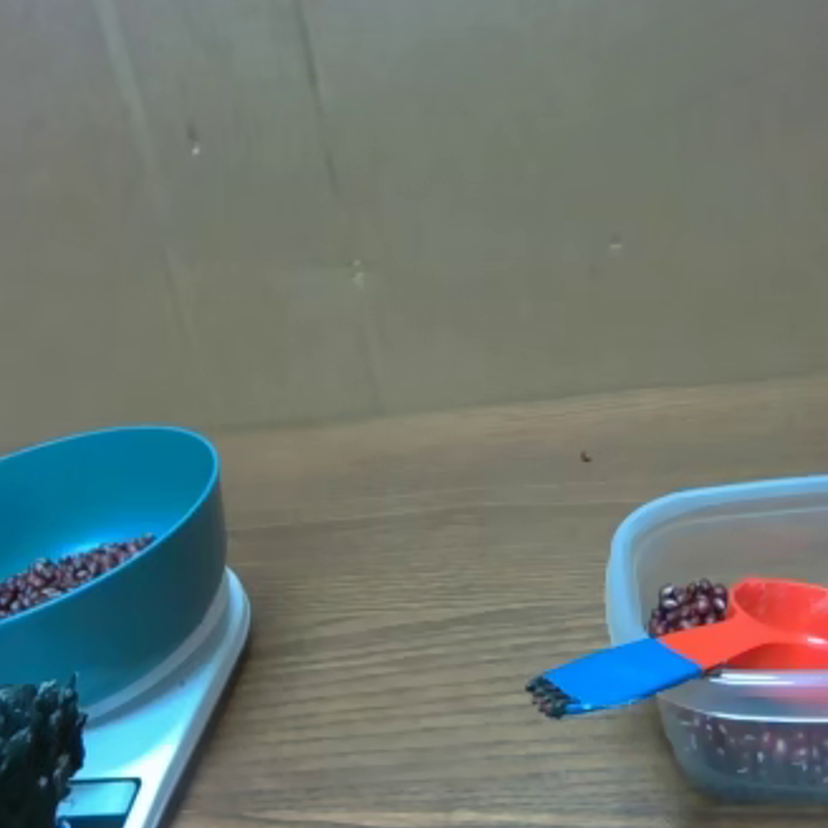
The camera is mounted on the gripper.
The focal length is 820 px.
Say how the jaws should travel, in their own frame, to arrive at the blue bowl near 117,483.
left: 19.1 centimetres, down: 13.2 centimetres, forward: 30.3 centimetres
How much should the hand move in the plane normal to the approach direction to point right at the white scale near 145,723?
left: 14.0 centimetres, down: 18.2 centimetres
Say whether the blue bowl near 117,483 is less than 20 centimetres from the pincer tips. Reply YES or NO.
NO
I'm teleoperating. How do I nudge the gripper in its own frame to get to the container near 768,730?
right: 9.1 centimetres, down: 12.2 centimetres, forward: 12.3 centimetres
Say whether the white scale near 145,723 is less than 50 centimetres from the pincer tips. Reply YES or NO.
YES
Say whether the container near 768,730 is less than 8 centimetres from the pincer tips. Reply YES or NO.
NO
